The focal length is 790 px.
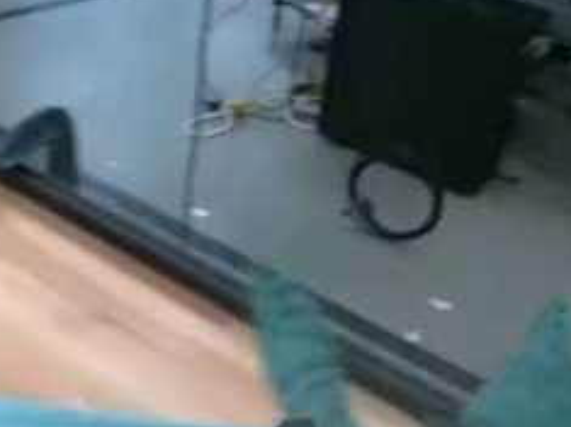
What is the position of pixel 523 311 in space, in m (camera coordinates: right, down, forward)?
(0.645, 0.268, 2.097)

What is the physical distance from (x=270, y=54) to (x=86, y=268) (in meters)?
2.830

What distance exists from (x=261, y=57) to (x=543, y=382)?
3.113m

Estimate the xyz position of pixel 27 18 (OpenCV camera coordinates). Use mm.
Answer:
(-1051, -789, 3355)

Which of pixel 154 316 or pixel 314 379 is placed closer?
pixel 314 379

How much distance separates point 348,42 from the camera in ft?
8.235

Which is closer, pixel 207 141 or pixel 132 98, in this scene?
pixel 207 141

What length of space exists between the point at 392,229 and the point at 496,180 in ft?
1.989

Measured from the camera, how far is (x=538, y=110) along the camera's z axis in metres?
3.234

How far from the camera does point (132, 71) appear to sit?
3.065 meters

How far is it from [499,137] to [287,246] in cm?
80.0

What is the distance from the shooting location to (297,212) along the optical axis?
2337 millimetres

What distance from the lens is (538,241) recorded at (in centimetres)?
241.7

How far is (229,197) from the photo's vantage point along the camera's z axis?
234.9cm

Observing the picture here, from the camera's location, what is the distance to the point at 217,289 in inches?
23.32

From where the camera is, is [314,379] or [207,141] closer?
[314,379]

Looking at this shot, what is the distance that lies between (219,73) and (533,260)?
4.706 ft

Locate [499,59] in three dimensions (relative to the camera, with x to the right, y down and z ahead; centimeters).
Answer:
(62.2, -44.1, 233.2)

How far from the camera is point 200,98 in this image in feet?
9.305

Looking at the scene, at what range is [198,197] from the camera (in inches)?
91.51

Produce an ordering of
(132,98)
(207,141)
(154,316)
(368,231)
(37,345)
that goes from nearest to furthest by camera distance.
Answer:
(37,345), (154,316), (368,231), (207,141), (132,98)

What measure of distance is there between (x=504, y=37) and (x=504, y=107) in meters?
0.210

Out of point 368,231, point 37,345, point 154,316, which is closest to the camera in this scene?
point 37,345
